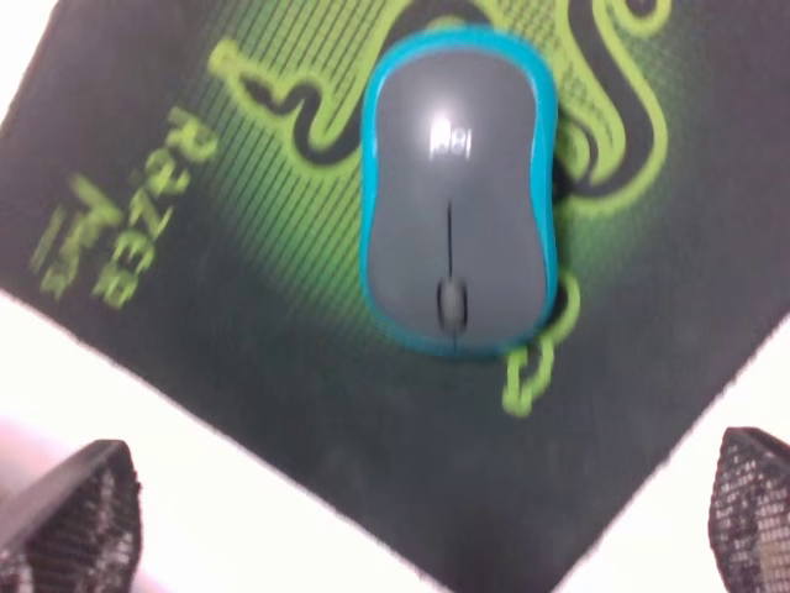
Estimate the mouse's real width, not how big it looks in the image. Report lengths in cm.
5.4 cm.
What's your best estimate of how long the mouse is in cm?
9.5 cm.
